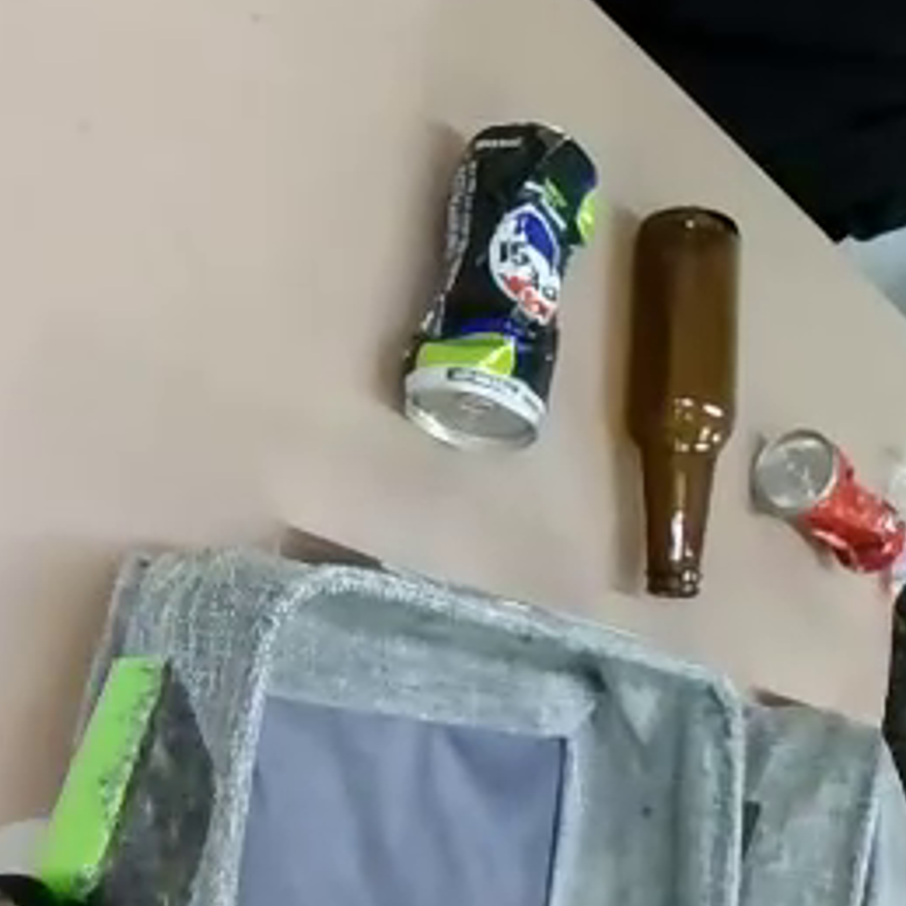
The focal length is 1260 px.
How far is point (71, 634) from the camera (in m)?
0.368
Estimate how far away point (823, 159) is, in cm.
84.3
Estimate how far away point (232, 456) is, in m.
0.432
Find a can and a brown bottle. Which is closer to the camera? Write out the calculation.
Can: pixel (526, 190), depth ≈ 51.2 cm
Brown bottle: pixel (687, 250), depth ≈ 62.5 cm
Compare the depths: 51.2 < 62.5
Closer to the camera: can
